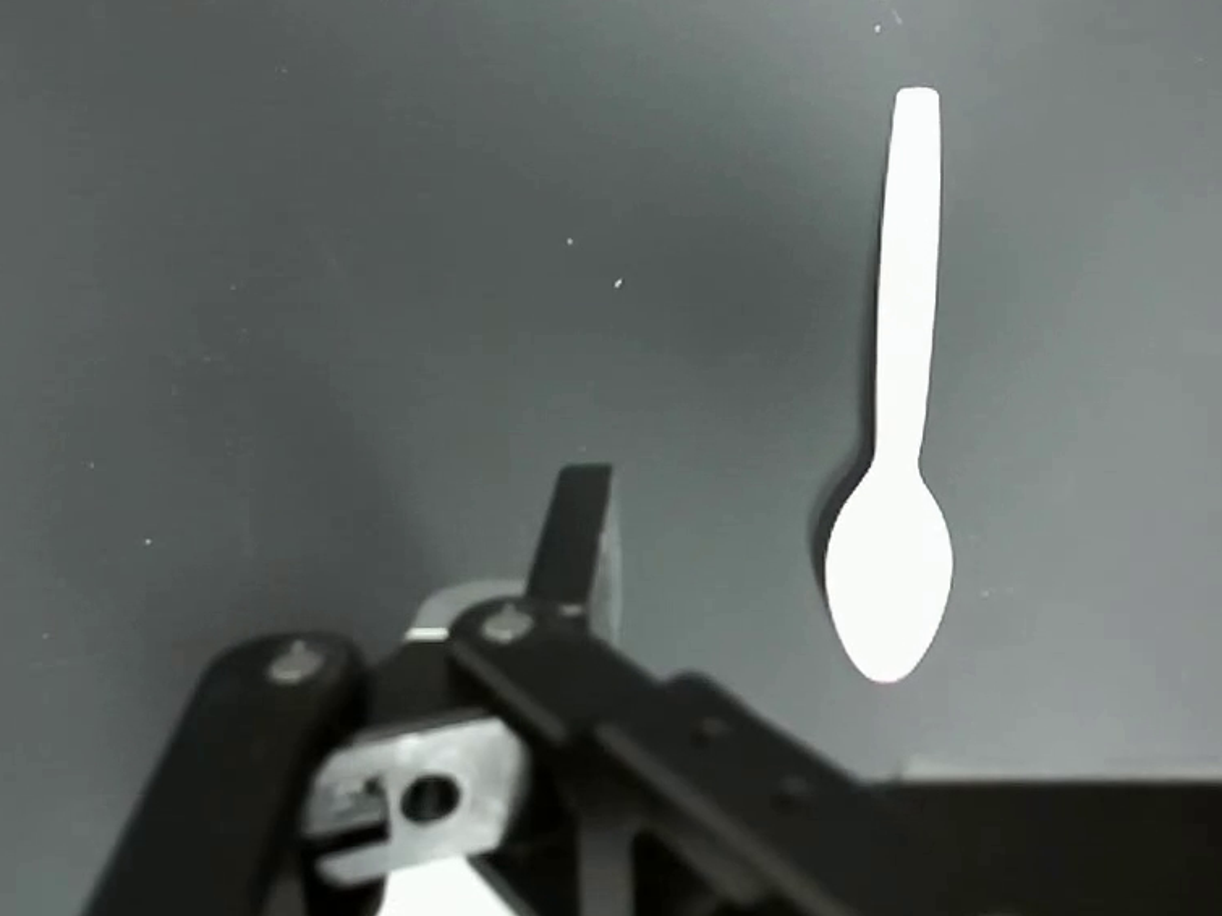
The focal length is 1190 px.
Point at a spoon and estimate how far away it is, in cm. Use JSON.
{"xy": [891, 547], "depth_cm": 30.2}
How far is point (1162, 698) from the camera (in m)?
0.318
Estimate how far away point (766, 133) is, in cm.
28.5
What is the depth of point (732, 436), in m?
0.300
